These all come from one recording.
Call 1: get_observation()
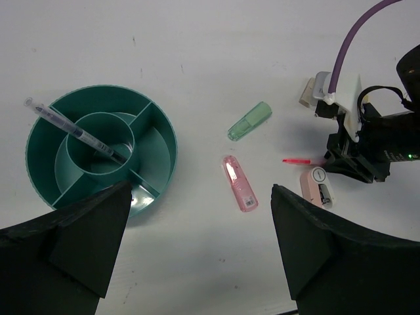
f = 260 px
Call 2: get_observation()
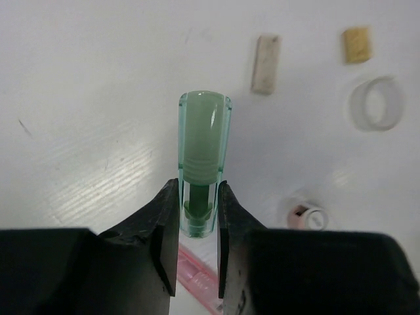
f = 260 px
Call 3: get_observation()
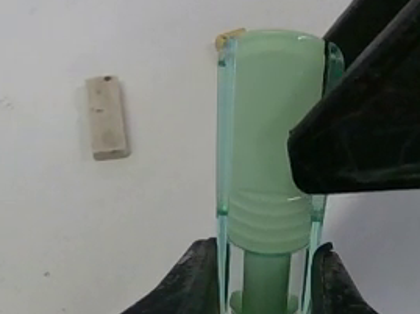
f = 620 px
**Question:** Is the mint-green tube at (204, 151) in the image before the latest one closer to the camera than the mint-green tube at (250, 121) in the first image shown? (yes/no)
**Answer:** yes

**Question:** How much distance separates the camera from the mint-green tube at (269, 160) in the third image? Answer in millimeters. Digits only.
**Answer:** 135

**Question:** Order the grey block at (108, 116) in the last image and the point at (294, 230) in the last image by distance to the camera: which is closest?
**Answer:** point at (294, 230) in the last image

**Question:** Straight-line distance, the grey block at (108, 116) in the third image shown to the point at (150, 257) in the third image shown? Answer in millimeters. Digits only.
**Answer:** 92

